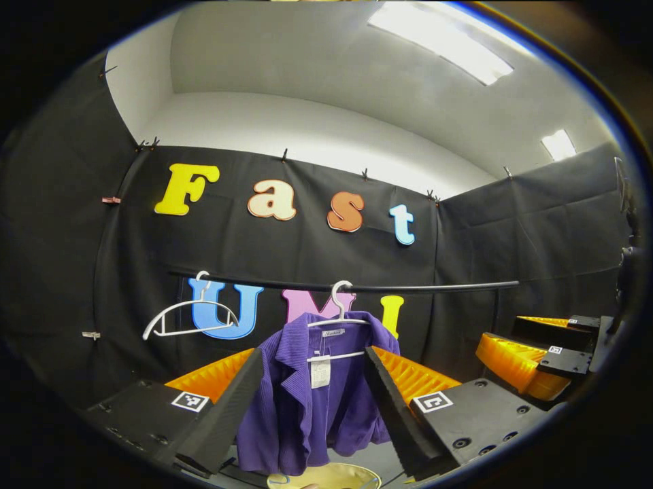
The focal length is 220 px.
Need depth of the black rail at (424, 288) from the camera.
Approximately 41.4 cm
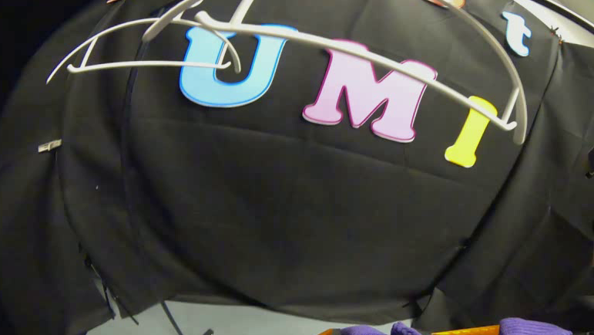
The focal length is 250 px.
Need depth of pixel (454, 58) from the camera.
Approximately 58.7 cm
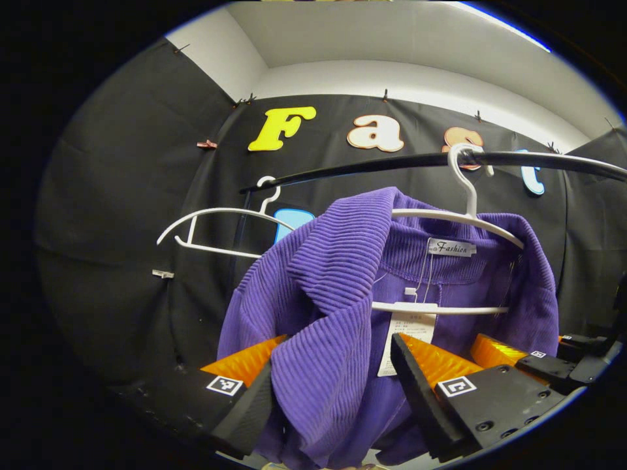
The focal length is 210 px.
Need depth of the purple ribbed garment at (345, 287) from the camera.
Approximately 11.5 cm
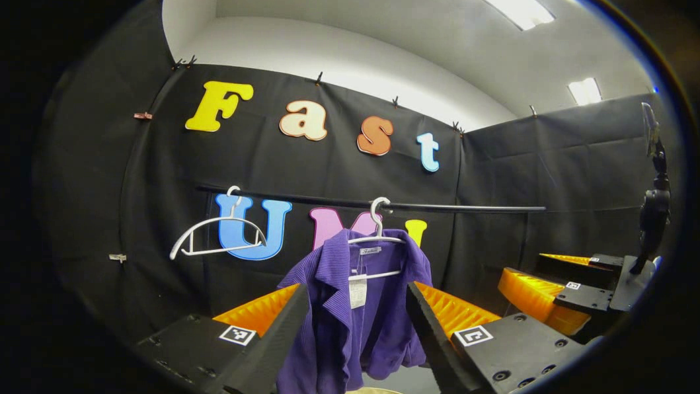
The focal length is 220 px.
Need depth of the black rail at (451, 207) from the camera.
Approximately 41.1 cm
